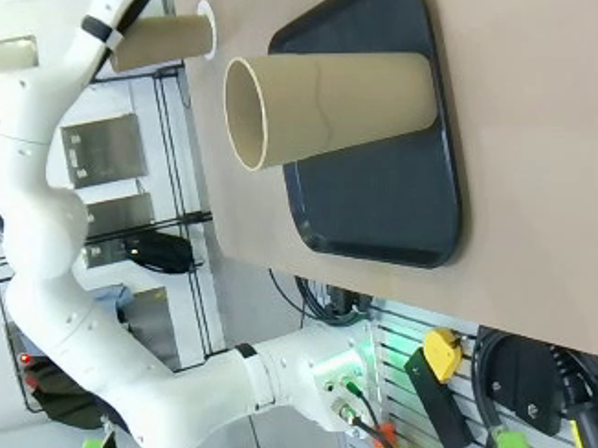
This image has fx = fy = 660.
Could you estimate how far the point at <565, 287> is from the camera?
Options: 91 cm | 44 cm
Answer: 44 cm
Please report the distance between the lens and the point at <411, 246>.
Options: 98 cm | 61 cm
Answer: 61 cm
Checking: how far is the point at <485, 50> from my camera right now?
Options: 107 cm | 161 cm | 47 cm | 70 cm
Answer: 47 cm
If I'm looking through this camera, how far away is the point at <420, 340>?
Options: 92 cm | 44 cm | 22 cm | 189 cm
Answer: 92 cm
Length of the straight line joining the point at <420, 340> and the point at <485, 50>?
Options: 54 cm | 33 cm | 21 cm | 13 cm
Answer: 54 cm
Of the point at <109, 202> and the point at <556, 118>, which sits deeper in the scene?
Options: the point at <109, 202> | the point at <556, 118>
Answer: the point at <109, 202>
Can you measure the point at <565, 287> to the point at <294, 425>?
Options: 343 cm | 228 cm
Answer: 343 cm
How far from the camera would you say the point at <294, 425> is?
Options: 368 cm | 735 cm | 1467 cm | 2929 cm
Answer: 368 cm
